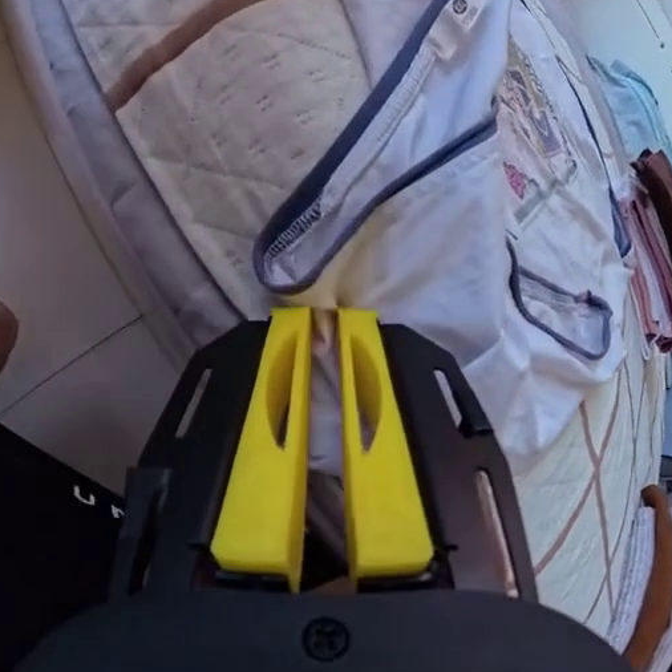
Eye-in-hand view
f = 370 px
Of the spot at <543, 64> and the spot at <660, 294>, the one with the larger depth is the spot at <660, 294>.
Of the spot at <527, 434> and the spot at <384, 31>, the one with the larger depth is the spot at <527, 434>.
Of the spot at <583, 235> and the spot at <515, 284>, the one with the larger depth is the spot at <583, 235>.
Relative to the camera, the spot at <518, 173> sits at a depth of 0.19 m.
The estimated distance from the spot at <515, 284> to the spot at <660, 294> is 0.50 m.
